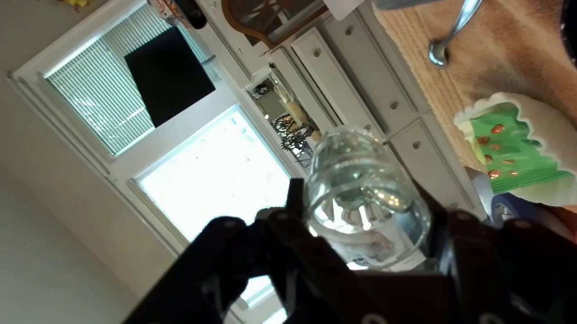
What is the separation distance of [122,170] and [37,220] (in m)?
0.578

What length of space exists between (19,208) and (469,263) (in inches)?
101.58

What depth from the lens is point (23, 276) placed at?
1.781 meters

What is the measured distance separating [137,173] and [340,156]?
7.653ft

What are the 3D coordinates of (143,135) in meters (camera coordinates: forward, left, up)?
(2.199, 0.980, 0.182)

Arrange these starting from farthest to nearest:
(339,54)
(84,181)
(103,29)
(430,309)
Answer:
(84,181)
(103,29)
(339,54)
(430,309)

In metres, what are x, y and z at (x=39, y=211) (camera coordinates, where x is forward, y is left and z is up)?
(2.138, 1.624, -0.315)

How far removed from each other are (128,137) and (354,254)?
2.335 metres

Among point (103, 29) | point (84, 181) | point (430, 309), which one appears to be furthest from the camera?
point (84, 181)

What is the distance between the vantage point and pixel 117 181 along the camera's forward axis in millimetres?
2237

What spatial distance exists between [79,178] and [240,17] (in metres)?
1.575

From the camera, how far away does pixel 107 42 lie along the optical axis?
2.036 meters

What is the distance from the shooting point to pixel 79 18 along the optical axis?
1965 millimetres

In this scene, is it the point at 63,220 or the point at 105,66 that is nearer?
the point at 105,66

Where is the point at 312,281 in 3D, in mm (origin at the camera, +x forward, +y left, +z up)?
(85, -5, -30)

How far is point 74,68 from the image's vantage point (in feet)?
6.800

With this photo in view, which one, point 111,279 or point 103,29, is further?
point 111,279

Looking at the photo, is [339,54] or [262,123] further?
[262,123]

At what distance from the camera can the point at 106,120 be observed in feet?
7.100

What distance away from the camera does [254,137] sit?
2.268m

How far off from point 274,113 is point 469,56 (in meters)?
1.992

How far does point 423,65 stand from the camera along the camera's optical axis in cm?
51.6

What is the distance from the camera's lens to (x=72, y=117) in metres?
2.127
